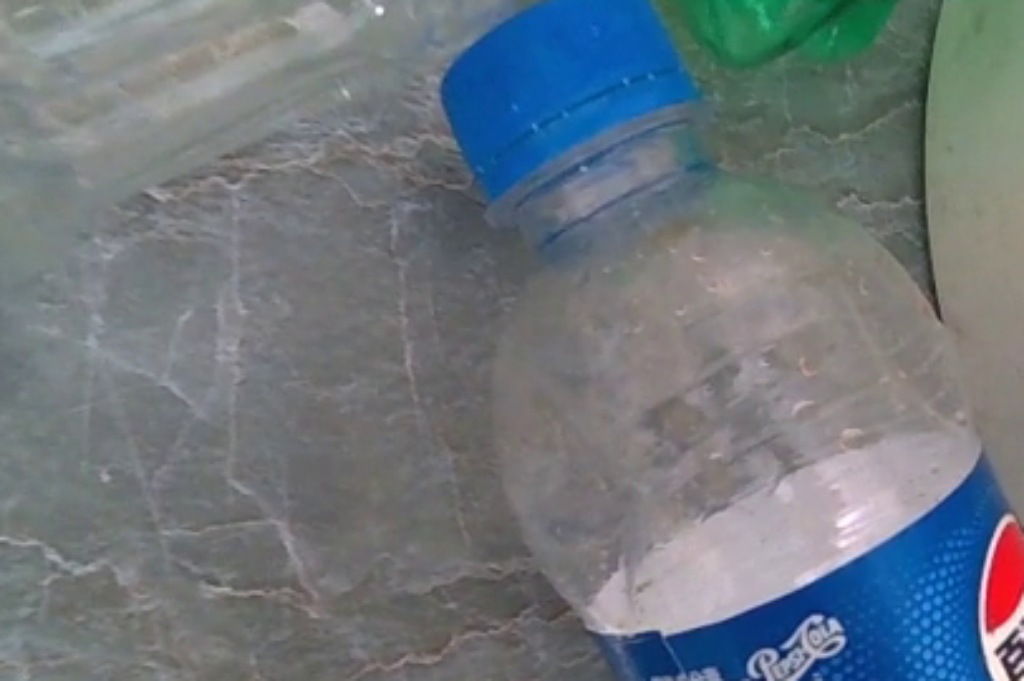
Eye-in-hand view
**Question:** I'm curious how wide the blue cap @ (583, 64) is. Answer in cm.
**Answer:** 1.6 cm

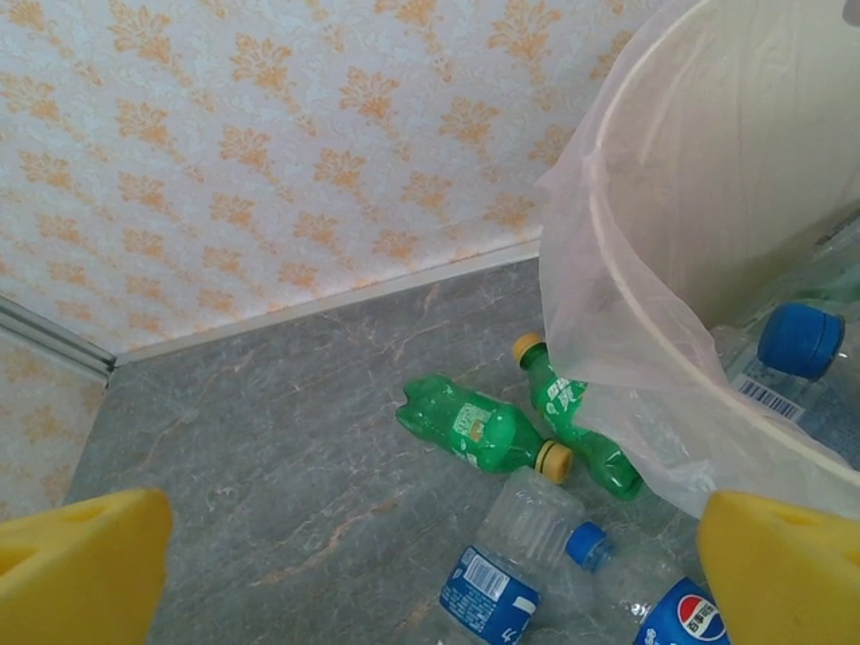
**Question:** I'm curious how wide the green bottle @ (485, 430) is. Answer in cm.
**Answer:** 5.6 cm

